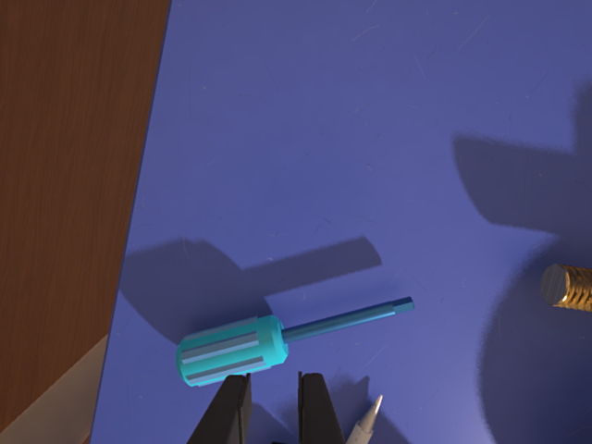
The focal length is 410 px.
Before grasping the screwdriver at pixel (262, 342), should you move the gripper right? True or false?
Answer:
False
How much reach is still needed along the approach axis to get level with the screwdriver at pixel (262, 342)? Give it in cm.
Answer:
Around 6.3 centimetres
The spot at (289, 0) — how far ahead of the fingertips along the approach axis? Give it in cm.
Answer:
Around 8.1 centimetres
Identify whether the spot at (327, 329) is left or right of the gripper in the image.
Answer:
Right
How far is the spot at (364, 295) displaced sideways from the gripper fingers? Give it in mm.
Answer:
42 millimetres right
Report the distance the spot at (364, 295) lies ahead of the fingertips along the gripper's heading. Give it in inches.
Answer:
Around 3.4 inches
